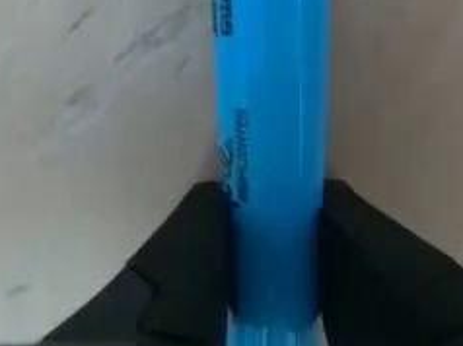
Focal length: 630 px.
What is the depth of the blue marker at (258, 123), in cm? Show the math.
Actual size ≈ 1.5 cm
Edges: (216, 123), (325, 123)
Apparent size = 325 - 216 = 109 px
Distance from the camera = focal length * actual size / apparent size = 630 * 1.5 / 109 = 8.7 cm
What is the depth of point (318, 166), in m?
0.087
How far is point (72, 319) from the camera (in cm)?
6.3
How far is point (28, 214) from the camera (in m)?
0.098
